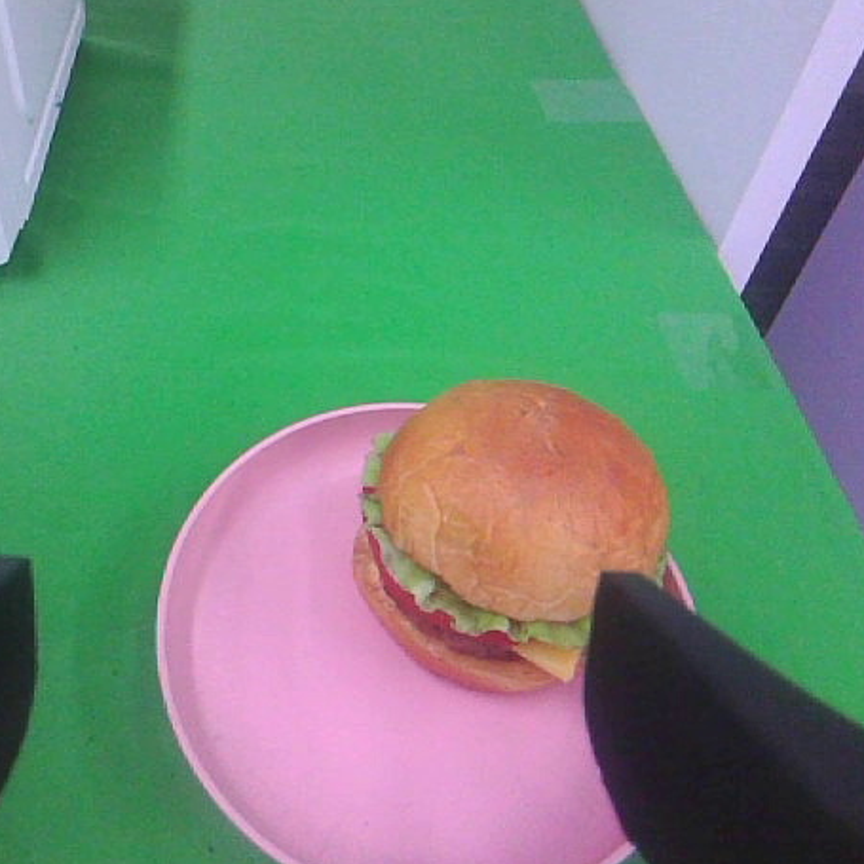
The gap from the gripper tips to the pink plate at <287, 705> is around 25.9 cm.
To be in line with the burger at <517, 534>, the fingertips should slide 6.9 cm right.
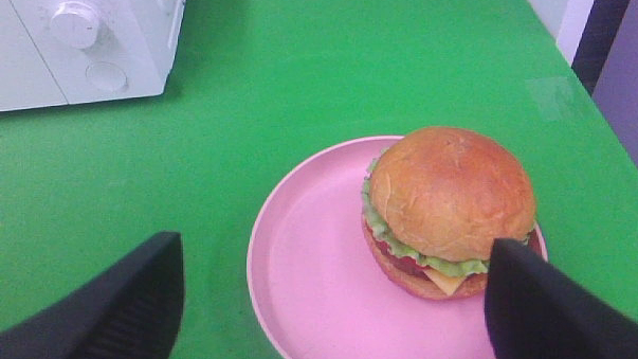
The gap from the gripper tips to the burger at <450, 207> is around 20.0 cm.
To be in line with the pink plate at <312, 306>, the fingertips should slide 1.4 cm left.
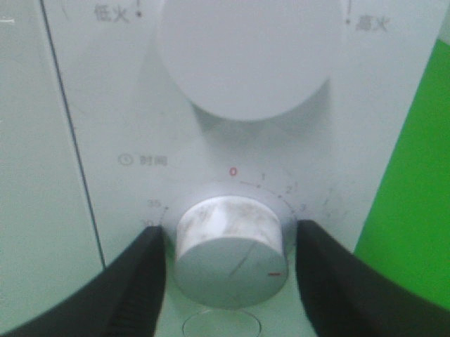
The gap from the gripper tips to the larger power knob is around 7.1 cm.
